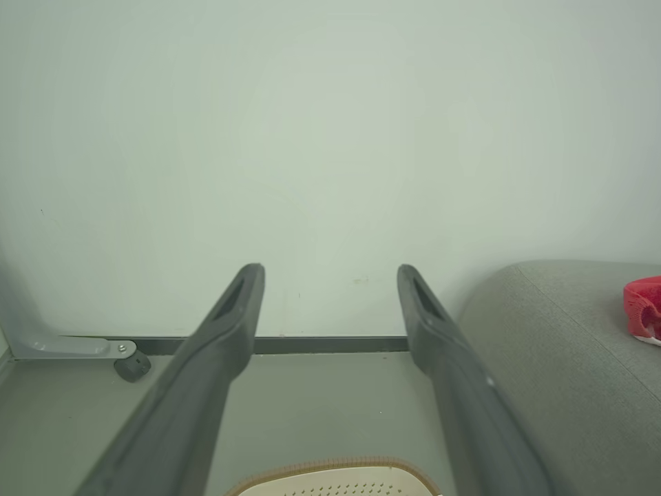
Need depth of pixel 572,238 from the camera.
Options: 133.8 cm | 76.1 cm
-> 76.1 cm
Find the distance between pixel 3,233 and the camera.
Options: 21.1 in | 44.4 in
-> 21.1 in
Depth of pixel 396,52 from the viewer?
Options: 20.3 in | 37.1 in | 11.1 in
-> 20.3 in
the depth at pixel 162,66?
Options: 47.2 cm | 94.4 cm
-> 47.2 cm
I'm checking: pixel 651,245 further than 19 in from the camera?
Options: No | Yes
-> Yes
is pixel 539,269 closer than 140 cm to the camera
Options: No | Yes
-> Yes
